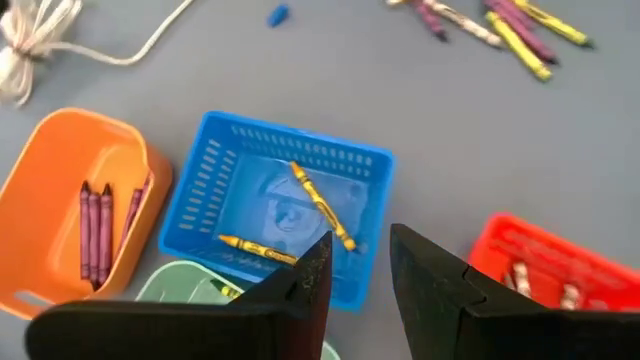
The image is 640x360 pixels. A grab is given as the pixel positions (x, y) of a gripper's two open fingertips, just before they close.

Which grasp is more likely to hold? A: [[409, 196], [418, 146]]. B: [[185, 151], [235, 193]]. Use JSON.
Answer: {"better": "B", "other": "slips"}

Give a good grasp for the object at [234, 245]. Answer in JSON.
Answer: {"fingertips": [[271, 302], [273, 243]]}

